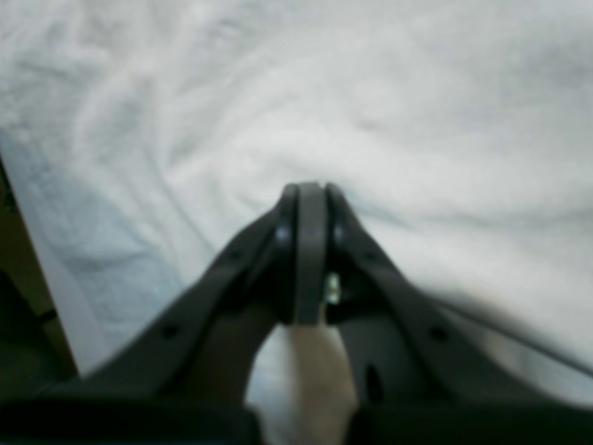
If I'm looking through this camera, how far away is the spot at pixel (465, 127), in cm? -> Roughly 8.9 cm from the viewpoint.
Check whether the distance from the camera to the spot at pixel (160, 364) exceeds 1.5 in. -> Yep
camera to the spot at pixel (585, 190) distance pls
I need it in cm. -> Depth: 8.2 cm.
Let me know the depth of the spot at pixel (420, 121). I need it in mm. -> 94 mm from the camera.
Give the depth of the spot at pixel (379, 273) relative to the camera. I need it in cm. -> The spot at pixel (379, 273) sits about 7.9 cm away.
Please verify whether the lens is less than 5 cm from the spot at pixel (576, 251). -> Nope
